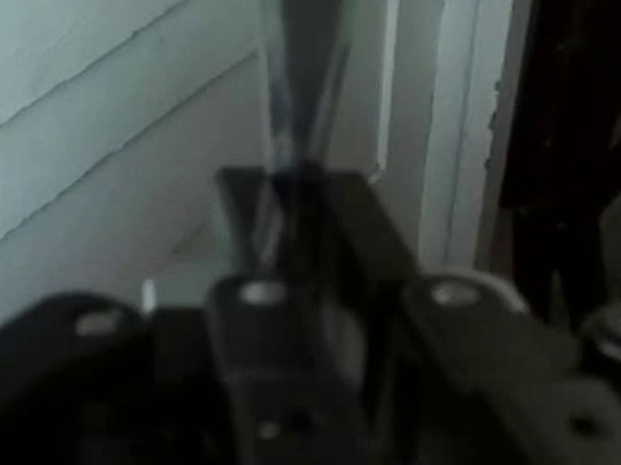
[request] Length of the straight line joining pixel (x=113, y=217) and pixel (x=271, y=346) in cm? Just the number.
[reply] 67.8
[request] Say how far pixel (x=286, y=148) is from pixel (x=231, y=327). [cm] Just the number.
[reply] 5.6
[request] Find the distance between pixel (x=85, y=165) and pixel (x=195, y=79). [cm] Just the number.
[reply] 11.2
[request] How far away from the viewer does pixel (x=231, y=327) sit in cm? Just the number.
[reply] 12.3
[request] Camera-to-pixel (x=286, y=148) range in cm? Just the number.
[reply] 17.4
